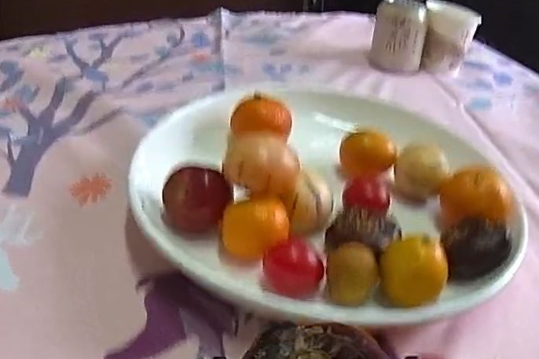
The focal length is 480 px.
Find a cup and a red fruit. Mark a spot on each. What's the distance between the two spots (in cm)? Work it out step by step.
Cup: pixel (449, 23), depth ≈ 52.9 cm
Red fruit: pixel (291, 264), depth ≈ 23.6 cm
Difference across the image ≈ 33.6 cm
Depth difference = 52.9 - 23.6 = 29.3 cm
Distance = √(difference across the image² + depth difference²) = √(33.6² + 29.3²) = 44.6 cm
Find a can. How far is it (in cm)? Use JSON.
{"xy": [397, 48], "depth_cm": 54.2}
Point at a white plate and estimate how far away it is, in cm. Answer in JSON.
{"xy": [196, 133], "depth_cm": 34.1}
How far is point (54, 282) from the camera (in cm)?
24.5
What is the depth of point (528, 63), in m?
1.42
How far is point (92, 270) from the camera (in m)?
0.26
